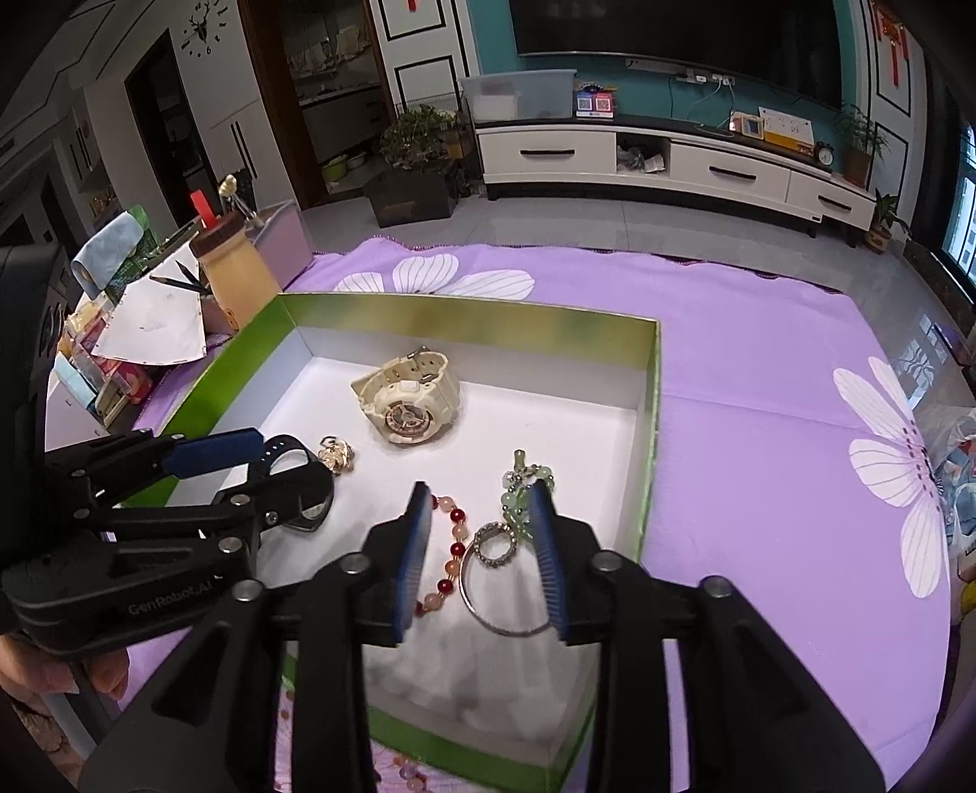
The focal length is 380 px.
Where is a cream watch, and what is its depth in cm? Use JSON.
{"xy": [412, 398], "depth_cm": 20.9}
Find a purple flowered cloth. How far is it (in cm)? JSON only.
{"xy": [781, 400], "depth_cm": 20.9}
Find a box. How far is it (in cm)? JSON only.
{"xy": [557, 383], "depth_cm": 23.2}
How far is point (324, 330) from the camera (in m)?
0.275
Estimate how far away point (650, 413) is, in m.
0.144
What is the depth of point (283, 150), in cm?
186.3
